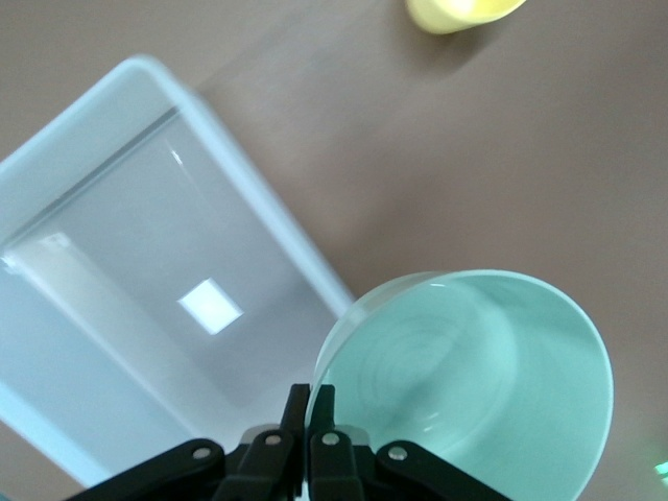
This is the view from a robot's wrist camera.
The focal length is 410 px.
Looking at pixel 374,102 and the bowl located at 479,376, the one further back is pixel 374,102.
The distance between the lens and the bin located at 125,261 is 35.6 cm.
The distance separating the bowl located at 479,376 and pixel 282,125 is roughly 24.1 cm.
